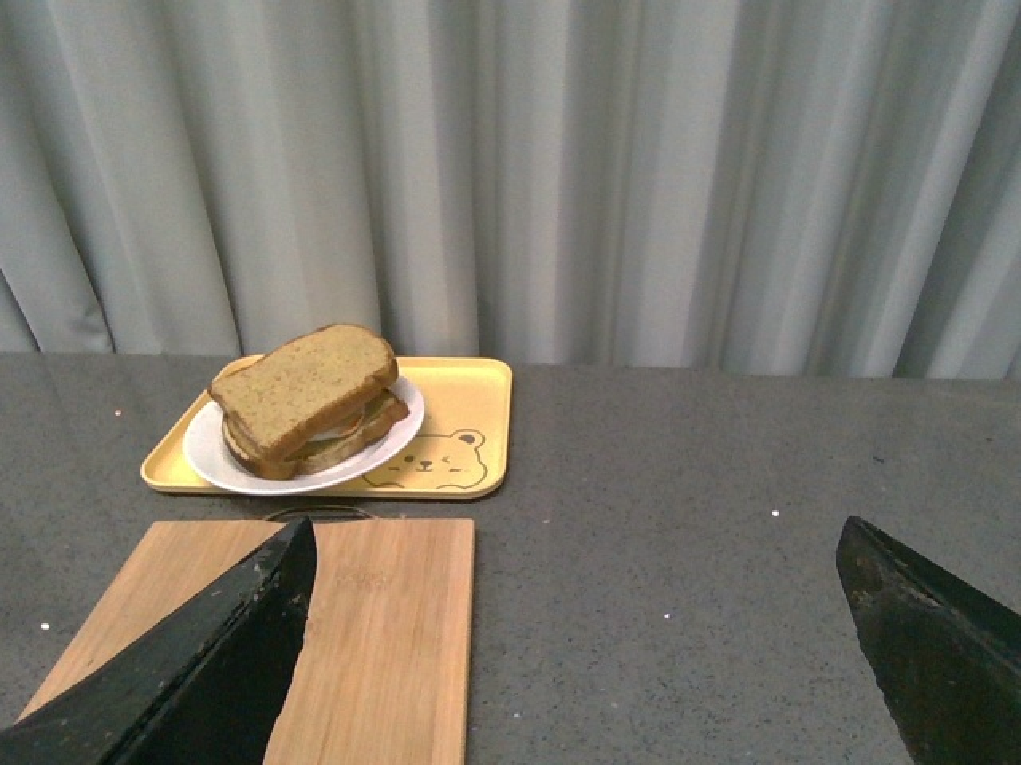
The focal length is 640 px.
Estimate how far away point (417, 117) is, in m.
0.601
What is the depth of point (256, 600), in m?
0.079
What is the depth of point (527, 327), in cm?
73.8
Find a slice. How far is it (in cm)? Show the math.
Location: (307, 386)
Edge pixels: (231, 430), (387, 342)
Apparent span = √((387 - 231)² + (430 - 342)²) = 179 px
True span ≈ 14.5 cm
Depth = focal length × true span / apparent span = 640 × 14.5 / 179 = 51.8 cm
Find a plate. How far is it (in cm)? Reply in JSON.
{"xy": [208, 455], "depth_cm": 52.7}
